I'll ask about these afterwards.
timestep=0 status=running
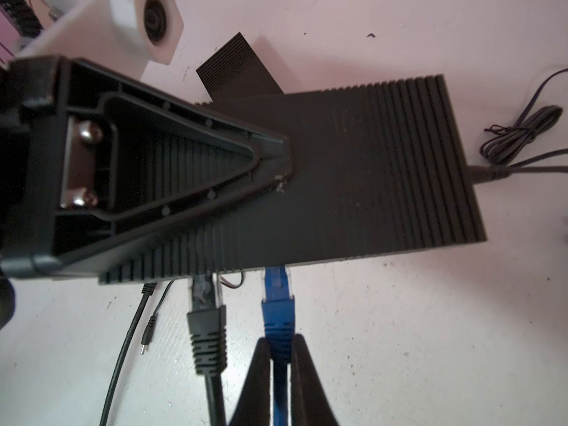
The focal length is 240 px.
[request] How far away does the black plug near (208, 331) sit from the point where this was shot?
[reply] approximately 90 mm
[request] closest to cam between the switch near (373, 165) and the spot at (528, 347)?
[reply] the switch near (373, 165)
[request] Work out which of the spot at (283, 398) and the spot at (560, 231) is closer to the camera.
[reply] the spot at (283, 398)
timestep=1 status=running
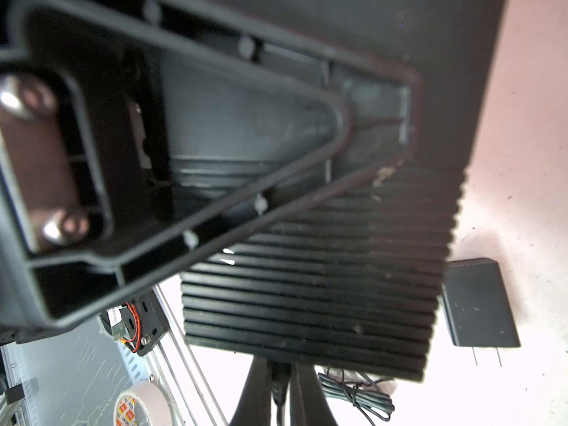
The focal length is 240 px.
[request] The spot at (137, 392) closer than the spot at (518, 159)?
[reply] no
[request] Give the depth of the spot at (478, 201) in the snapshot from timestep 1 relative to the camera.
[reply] approximately 175 mm
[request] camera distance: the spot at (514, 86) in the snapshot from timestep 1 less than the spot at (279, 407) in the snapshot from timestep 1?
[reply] no
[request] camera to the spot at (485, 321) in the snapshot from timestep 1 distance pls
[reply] approximately 153 mm
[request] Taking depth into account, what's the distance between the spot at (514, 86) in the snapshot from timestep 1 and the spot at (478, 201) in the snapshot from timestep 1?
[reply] approximately 76 mm
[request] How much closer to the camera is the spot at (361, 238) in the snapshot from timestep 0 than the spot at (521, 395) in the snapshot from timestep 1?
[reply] 77 mm
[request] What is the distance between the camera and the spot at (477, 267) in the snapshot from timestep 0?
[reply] approximately 184 mm
